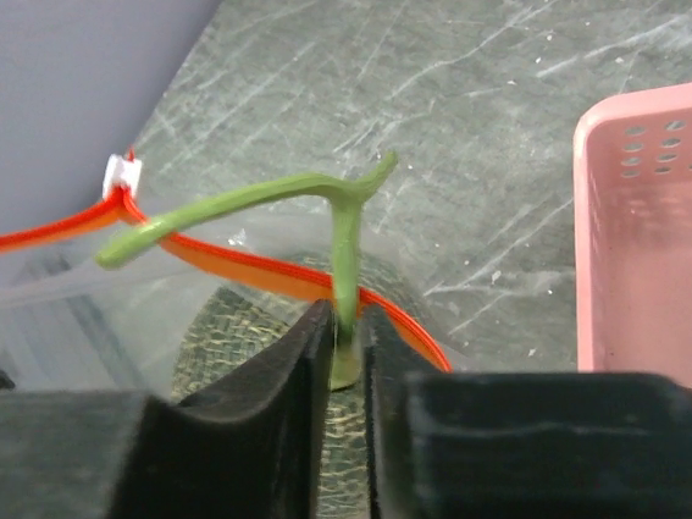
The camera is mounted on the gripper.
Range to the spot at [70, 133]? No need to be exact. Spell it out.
forty-seven centimetres
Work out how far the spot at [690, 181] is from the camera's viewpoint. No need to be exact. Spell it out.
twenty-four centimetres
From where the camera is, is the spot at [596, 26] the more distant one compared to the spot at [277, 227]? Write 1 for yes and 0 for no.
0
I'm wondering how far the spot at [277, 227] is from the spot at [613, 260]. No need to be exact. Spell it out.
twenty-three centimetres
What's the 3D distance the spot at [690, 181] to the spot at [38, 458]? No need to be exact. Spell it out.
twenty-nine centimetres
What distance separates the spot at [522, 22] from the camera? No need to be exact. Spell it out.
thirty-one centimetres
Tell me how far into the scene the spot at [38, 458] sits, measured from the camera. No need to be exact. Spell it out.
three centimetres
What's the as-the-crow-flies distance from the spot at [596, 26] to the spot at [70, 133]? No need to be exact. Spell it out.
forty-six centimetres
